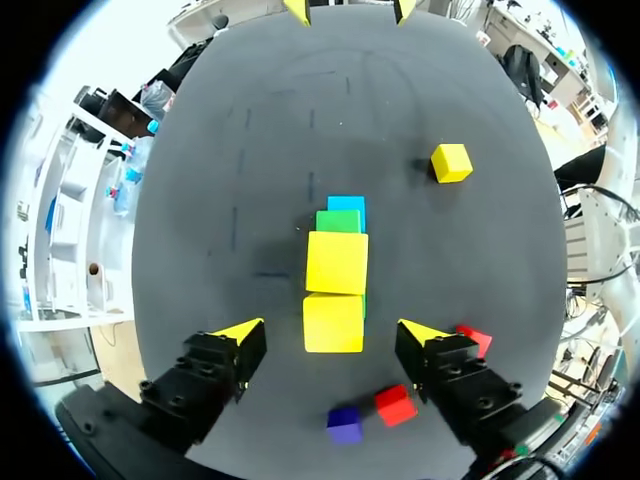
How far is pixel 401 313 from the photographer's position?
0.184 m

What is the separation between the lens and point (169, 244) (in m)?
0.219

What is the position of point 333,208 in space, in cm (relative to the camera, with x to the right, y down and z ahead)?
(0.3, -2.9, 16.9)

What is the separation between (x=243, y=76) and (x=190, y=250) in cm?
28.5

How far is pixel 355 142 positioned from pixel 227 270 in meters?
0.194

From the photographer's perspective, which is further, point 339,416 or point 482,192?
point 482,192

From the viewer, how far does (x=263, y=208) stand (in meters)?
0.209

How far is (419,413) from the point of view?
166 millimetres

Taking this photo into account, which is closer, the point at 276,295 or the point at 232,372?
the point at 232,372

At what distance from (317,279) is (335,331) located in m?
0.029

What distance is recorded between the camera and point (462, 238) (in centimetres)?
18.5

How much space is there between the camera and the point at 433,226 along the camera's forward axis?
189mm

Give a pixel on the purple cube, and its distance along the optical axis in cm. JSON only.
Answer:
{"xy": [344, 424], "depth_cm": 14.8}

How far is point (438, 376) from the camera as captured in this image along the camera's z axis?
55 millimetres

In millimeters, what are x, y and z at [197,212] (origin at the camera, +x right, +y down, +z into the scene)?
(-161, -39, 218)

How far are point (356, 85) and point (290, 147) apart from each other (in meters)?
0.128

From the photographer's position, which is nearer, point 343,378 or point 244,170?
point 343,378

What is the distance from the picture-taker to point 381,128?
206mm
